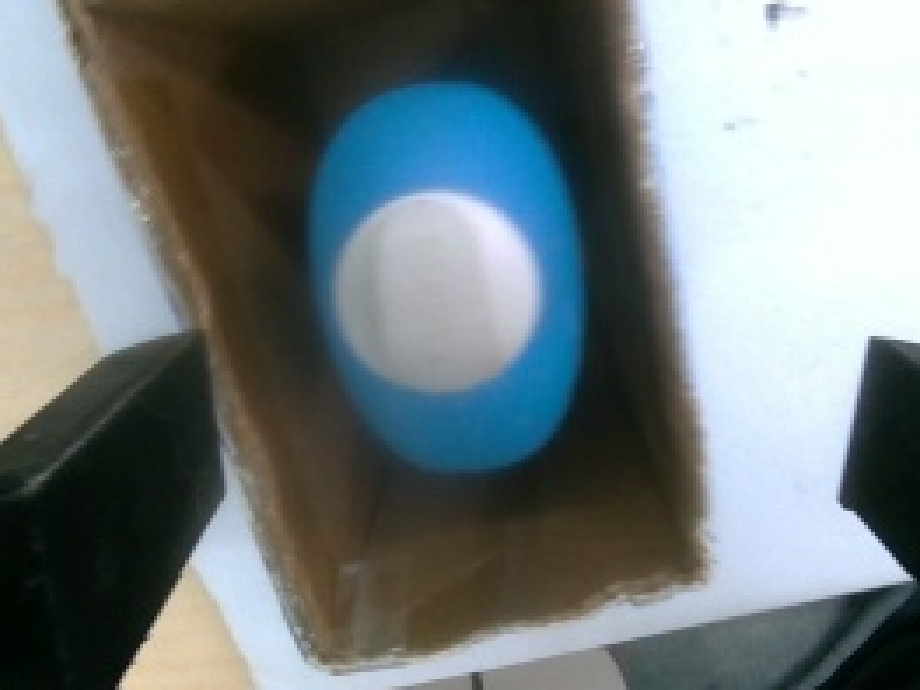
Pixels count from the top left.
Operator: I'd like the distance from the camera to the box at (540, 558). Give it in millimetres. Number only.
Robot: 192
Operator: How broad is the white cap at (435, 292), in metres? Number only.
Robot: 0.034
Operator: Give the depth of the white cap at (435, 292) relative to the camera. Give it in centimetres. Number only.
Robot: 12.2
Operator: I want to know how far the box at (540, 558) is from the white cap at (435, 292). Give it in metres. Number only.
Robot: 0.097
